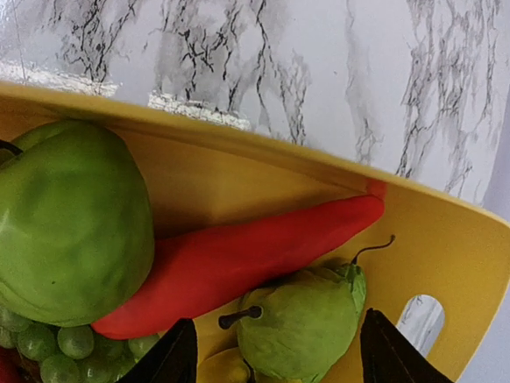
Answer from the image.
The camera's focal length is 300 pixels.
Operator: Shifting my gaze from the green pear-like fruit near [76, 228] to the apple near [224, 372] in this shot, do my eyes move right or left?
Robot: Right.
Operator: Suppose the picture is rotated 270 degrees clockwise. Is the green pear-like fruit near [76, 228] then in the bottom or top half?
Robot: Bottom.
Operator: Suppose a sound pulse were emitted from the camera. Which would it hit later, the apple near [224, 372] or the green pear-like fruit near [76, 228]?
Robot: The apple.
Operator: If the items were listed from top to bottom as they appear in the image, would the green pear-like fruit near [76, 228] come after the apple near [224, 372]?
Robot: No.
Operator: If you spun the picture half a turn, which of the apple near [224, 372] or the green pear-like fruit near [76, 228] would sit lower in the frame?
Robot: The green pear-like fruit.
